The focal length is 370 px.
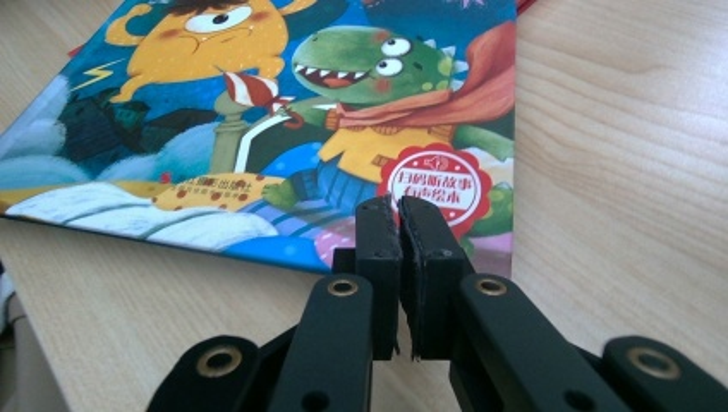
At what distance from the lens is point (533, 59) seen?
177mm

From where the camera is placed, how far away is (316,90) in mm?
155

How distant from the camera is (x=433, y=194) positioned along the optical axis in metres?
0.11

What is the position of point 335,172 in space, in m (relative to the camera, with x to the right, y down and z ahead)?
(-0.010, -0.012, 0.132)

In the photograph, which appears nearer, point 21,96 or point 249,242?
point 249,242

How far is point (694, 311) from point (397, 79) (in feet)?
0.41

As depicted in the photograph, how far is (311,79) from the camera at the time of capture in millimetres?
159

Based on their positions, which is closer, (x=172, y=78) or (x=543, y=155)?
(x=543, y=155)

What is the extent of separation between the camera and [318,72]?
0.16 m

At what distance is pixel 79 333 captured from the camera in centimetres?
13.2

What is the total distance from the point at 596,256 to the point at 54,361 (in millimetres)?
188

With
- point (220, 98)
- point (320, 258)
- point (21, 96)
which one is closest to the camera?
point (320, 258)

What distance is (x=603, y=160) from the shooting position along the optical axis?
143mm

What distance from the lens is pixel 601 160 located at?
0.470 feet

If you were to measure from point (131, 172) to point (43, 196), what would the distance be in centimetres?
3.5

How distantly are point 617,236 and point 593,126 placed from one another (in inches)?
2.00

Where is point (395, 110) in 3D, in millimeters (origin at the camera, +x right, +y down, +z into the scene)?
(13, -36, 143)

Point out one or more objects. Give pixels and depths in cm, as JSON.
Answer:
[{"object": "cover", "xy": [258, 110], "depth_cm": 15.3}]
